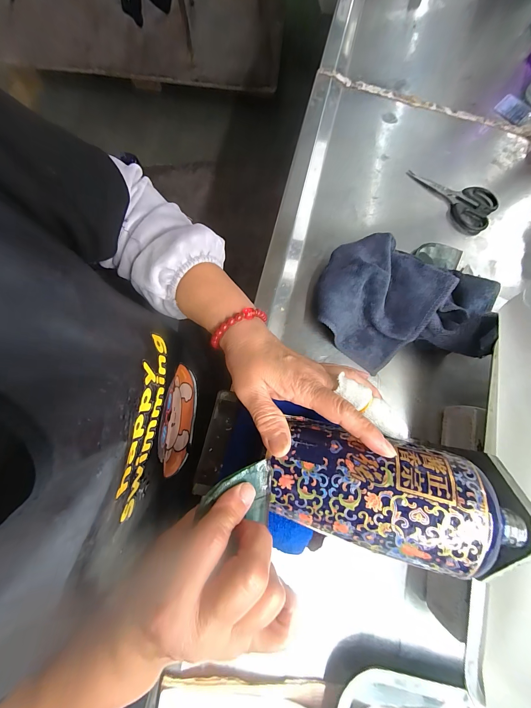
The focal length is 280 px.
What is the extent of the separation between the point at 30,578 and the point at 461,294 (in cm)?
45.5

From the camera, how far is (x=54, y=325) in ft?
0.518

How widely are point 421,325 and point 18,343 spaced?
0.348 metres

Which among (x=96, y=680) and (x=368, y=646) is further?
(x=368, y=646)

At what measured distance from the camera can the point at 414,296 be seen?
312 millimetres

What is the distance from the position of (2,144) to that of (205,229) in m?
0.144

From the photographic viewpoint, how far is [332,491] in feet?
0.632

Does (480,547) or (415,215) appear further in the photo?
(415,215)

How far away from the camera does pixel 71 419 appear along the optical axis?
0.134 meters

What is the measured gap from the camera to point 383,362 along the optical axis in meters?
0.343

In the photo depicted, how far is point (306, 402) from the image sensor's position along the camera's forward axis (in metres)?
0.215

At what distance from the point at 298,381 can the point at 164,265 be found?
0.161 meters

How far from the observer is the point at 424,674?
0.271 meters

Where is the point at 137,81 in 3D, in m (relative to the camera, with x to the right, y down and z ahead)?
(-0.549, -1.170, 1.184)

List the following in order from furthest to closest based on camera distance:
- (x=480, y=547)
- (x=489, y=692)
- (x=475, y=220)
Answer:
(x=475, y=220) > (x=489, y=692) > (x=480, y=547)

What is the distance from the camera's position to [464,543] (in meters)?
0.174

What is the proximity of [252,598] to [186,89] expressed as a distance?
1.667 metres

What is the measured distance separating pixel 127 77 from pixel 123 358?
5.331ft

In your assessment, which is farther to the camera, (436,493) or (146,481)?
(146,481)

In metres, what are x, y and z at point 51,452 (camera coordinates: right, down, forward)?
(-0.089, 0.041, 0.115)

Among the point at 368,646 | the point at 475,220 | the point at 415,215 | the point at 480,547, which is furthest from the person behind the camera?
the point at 415,215

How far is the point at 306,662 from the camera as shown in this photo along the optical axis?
0.967 ft

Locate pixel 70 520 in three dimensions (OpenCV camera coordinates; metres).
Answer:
(-0.108, 0.092, 0.153)
